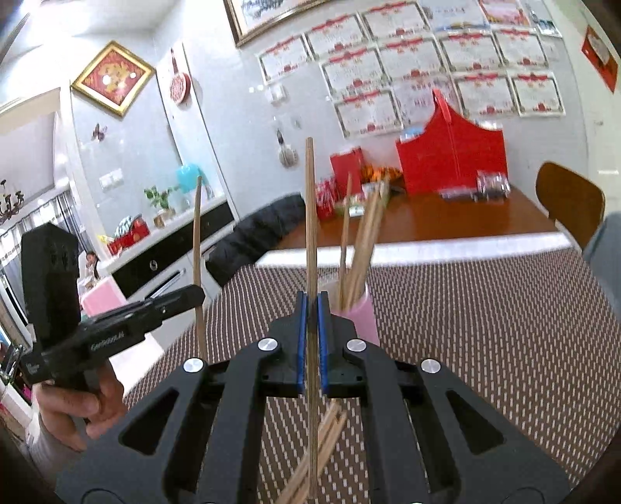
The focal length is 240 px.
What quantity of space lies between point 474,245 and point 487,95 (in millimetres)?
729

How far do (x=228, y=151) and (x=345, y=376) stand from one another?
4.808ft

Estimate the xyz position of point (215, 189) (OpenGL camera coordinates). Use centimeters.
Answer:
(-63.4, 32.2, -146.8)

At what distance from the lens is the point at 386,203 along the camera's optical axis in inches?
32.08

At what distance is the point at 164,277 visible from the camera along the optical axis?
1042mm

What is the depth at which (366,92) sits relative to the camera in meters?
0.865

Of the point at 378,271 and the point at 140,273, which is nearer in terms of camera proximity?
the point at 378,271

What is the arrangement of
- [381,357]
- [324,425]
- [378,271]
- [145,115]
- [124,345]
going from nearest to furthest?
1. [381,357]
2. [124,345]
3. [324,425]
4. [378,271]
5. [145,115]

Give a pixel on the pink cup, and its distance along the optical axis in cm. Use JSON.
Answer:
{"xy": [363, 314], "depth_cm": 25.0}

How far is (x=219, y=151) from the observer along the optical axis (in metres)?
1.347

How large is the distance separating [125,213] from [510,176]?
1979 millimetres

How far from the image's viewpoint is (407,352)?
276mm

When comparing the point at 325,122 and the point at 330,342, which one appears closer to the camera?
the point at 330,342

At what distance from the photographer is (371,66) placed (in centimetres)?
79.5

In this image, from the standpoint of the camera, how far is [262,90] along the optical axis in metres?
1.044

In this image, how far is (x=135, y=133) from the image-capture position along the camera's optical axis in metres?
1.144

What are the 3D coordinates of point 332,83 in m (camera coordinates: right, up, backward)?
(0.092, 0.688, -0.900)

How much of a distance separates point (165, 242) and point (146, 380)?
0.894 m
